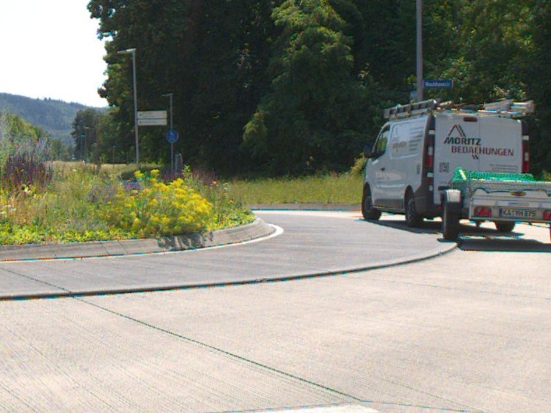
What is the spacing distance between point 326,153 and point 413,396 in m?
48.1

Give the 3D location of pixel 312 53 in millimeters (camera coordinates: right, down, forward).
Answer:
(1618, -6488, 54437)

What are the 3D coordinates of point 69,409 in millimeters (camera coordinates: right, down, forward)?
(-1214, 1149, 7177)

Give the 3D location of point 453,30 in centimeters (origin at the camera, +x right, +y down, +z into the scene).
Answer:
(814, -776, 5751)

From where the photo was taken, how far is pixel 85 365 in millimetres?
8640

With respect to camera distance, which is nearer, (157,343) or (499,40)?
(157,343)

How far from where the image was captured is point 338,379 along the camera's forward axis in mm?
8235

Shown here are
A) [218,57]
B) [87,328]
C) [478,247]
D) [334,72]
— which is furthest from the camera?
[218,57]

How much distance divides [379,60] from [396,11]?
98.3 inches

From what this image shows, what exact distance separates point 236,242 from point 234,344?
819cm

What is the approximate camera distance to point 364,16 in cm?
6208

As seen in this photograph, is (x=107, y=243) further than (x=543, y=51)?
No

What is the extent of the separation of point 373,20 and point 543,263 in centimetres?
4869

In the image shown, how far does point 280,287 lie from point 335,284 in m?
0.68

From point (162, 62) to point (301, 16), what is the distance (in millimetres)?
10192

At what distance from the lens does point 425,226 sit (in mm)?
21692

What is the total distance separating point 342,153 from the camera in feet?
186

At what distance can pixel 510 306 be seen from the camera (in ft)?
38.1

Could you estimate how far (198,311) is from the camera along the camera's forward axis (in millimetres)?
11030

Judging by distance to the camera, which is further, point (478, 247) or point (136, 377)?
point (478, 247)

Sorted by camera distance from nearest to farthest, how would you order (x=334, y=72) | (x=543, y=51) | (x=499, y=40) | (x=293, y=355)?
(x=293, y=355) < (x=543, y=51) < (x=499, y=40) < (x=334, y=72)

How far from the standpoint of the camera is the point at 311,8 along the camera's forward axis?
2221 inches

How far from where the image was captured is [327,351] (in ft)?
30.5
